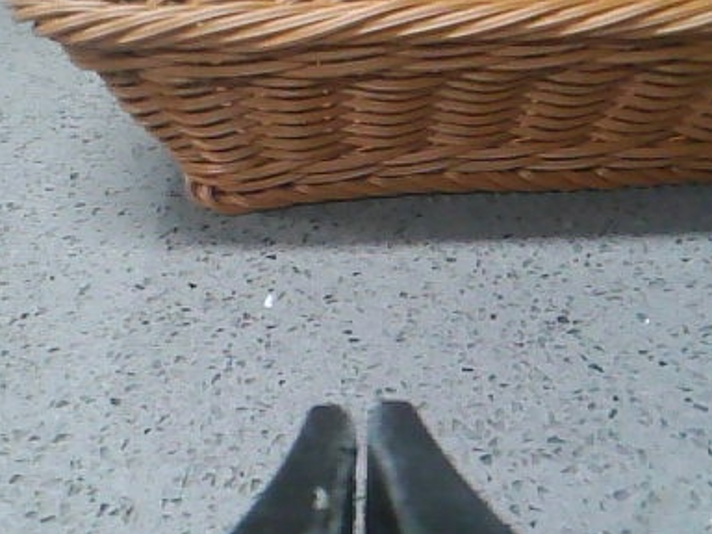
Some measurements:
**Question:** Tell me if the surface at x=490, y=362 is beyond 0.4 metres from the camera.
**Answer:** Nope

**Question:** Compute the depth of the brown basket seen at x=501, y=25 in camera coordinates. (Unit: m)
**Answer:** Around 0.187 metres

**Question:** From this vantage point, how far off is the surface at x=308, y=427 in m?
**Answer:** Around 0.105 metres

